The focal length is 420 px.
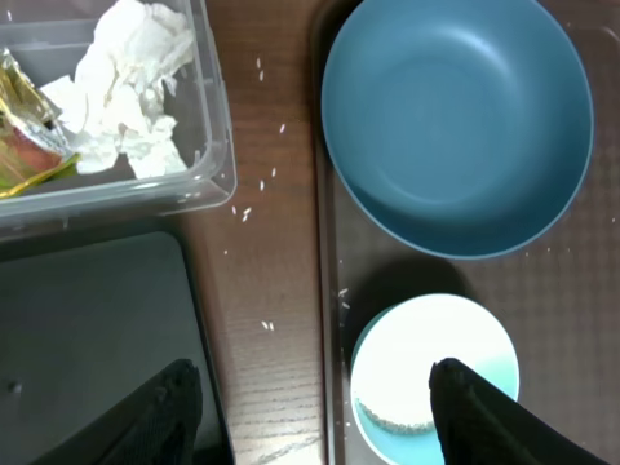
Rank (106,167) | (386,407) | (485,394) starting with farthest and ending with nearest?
(386,407) → (106,167) → (485,394)

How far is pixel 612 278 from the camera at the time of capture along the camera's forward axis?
1.163ft

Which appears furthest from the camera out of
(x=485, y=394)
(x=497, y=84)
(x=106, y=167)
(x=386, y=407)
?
(x=497, y=84)

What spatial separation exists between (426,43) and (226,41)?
0.16 m

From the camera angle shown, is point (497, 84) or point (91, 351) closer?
point (91, 351)

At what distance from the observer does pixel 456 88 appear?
0.34 meters

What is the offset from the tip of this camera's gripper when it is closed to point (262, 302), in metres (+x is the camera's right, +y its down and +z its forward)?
(-0.035, 0.018, 0.214)

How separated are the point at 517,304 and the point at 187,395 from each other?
1.048 feet

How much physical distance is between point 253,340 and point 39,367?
0.14 meters

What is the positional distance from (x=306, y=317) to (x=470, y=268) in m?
0.14

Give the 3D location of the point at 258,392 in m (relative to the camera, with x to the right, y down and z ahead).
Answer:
(-0.037, 0.117, 0.306)

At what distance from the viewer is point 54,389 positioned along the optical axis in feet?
0.92

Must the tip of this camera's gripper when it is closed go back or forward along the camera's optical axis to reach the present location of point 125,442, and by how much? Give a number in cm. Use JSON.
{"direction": "back", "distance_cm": 3.4}

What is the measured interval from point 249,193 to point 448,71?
7.37 inches

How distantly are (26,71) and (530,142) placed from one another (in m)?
0.38

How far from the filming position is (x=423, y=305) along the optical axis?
0.30 meters

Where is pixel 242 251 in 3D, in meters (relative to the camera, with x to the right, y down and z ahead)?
(-0.049, 0.014, 0.308)

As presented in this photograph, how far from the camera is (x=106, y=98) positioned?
0.864ft

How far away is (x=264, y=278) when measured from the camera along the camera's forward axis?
0.31 metres

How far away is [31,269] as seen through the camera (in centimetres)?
28.1

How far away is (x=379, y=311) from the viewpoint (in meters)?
0.32

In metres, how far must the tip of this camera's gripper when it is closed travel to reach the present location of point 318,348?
0.23

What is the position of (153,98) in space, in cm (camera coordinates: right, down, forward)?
(-9.7, -8.2, 25.9)

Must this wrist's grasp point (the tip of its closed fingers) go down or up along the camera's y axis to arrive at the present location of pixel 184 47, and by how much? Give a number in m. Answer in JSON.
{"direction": "up", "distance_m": 0.140}

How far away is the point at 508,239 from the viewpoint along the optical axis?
1.004 ft

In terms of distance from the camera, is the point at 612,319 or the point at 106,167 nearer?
the point at 106,167

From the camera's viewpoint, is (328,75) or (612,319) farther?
(612,319)
